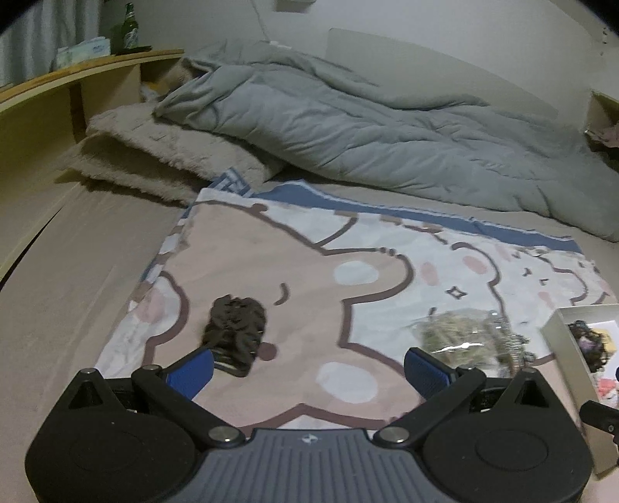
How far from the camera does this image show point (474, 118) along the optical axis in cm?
77.3

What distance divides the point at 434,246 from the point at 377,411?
0.303 metres

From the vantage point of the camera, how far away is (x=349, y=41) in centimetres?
78.5

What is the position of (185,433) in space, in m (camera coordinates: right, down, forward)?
(-0.029, 0.036, 0.057)

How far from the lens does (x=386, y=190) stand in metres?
0.641

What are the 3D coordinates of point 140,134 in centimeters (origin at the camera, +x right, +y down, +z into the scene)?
(-32.4, -28.7, 43.3)

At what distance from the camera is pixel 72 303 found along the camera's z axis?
12.20 inches

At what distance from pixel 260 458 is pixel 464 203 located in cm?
74.7

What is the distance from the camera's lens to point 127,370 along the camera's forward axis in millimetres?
243

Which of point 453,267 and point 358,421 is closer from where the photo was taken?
point 358,421

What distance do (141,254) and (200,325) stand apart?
191mm

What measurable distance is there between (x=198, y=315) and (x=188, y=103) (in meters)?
0.393

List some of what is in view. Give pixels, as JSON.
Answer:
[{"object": "white box", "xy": [561, 341]}]

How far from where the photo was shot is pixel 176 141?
46.2cm

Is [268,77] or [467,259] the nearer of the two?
[467,259]

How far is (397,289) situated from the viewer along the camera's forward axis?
38.7 centimetres

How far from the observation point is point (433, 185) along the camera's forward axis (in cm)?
62.4

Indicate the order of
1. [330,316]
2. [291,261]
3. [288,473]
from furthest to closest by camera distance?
[291,261]
[330,316]
[288,473]
